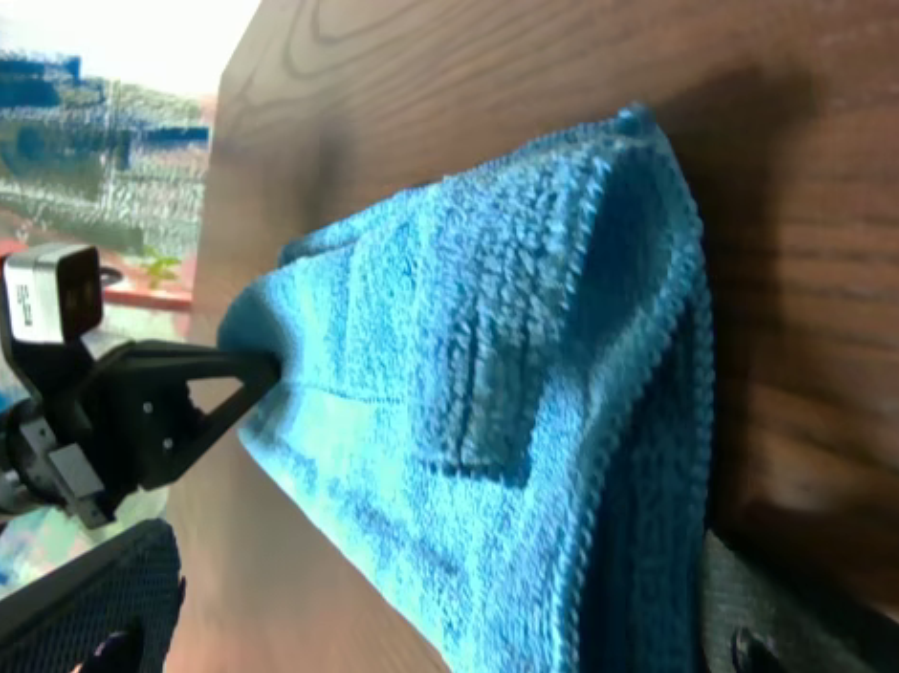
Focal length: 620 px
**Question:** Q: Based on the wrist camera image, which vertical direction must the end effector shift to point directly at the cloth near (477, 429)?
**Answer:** Up

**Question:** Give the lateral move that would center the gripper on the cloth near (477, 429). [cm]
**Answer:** Right: 0.7 cm

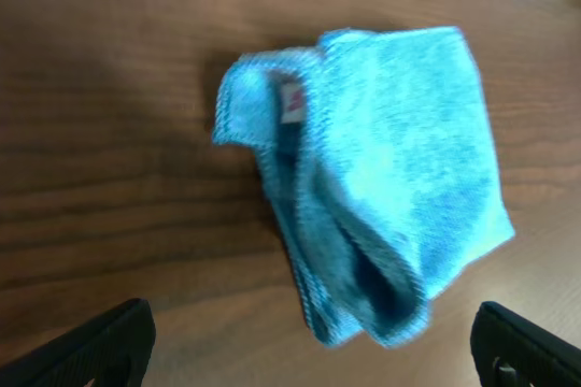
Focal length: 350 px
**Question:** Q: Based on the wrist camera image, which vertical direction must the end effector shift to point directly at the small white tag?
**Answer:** Up

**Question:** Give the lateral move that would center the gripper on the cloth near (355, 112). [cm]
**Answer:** Right: 1.8 cm

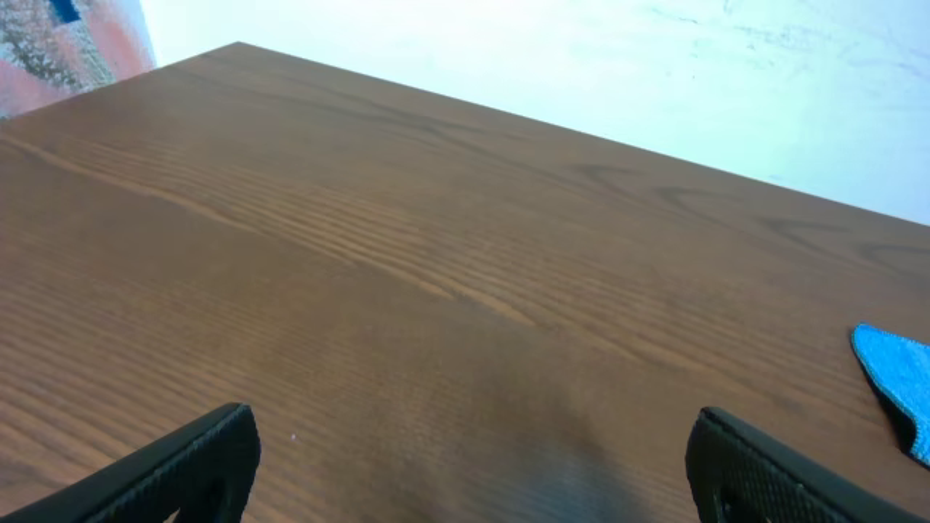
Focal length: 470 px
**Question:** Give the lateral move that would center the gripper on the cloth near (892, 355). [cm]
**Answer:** Right: 31.8 cm

